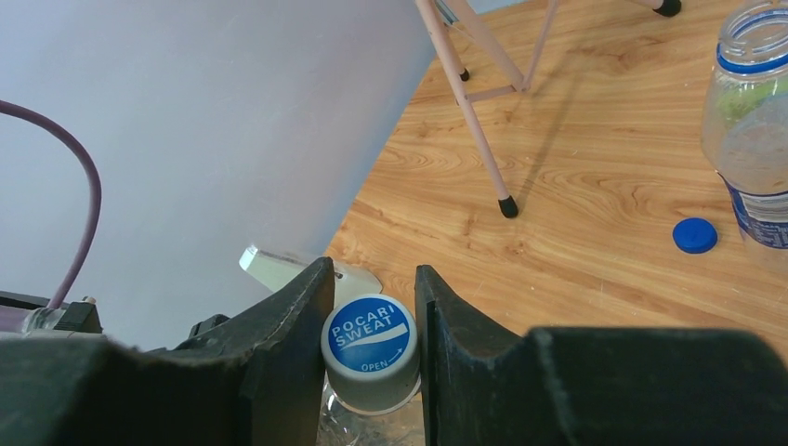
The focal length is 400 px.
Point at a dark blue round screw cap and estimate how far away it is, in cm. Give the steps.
Location: (693, 231)
Edge pixels: (695, 217), (695, 253)
Size in the image = 253 - 217 = 36 px
Actual size ~ 3.1 cm
Distance = focal length * actual size / size in the image = 400 * 3.1 / 36 = 34.4 cm
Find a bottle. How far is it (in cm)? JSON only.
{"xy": [745, 111], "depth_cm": 18.4}
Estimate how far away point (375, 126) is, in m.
0.832
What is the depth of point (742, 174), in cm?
20.9
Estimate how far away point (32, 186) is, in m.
0.562
